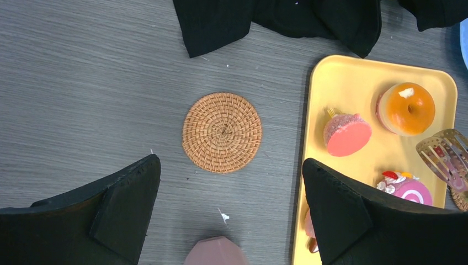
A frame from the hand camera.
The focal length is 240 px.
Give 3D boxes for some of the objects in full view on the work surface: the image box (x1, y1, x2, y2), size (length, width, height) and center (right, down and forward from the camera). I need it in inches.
1. pink plastic object: [324, 114, 372, 157], [2.1, 2.0, 1.9], [5.1, 0.2, 11.5] in

